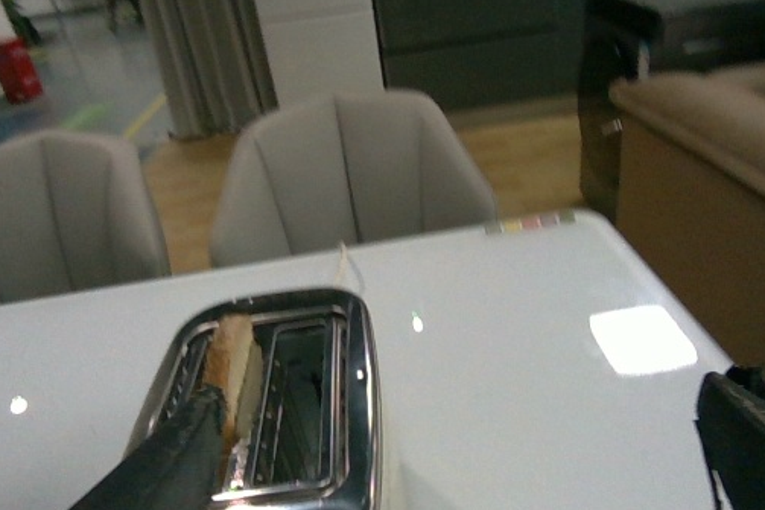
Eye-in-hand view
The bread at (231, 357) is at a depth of 14.5 inches.
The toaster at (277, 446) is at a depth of 14.8 inches.
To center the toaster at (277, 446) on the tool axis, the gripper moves 3.0 inches to the left and 8.7 inches down.
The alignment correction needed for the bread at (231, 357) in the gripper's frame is 4.0 inches to the left and 6.6 inches down.
